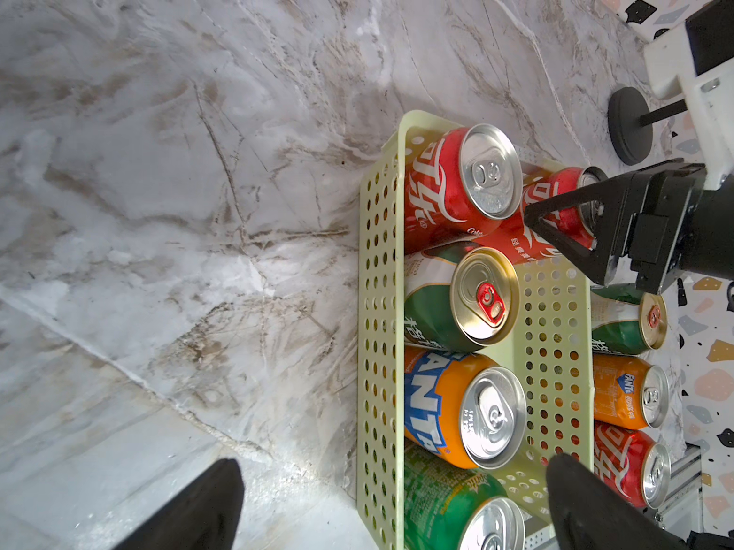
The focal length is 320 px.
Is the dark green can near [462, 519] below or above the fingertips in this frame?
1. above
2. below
2
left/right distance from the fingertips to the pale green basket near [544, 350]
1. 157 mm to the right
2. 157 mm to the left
1
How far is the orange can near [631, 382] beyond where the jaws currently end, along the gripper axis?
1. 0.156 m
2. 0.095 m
1
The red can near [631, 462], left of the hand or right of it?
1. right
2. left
1
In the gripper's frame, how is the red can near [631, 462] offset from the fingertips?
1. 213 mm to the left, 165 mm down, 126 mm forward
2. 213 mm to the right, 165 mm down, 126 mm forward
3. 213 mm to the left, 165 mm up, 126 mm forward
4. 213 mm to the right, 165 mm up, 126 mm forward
2
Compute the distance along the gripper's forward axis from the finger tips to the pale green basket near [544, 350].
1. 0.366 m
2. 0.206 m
2
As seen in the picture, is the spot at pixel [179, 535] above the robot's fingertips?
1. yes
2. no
2
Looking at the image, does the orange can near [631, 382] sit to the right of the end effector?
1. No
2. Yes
2
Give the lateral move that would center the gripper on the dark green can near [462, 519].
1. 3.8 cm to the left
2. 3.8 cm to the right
2
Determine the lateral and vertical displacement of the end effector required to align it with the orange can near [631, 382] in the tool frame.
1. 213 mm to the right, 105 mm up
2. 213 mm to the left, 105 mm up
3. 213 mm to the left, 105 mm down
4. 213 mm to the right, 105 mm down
4
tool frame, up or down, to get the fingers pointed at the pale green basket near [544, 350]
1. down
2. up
1
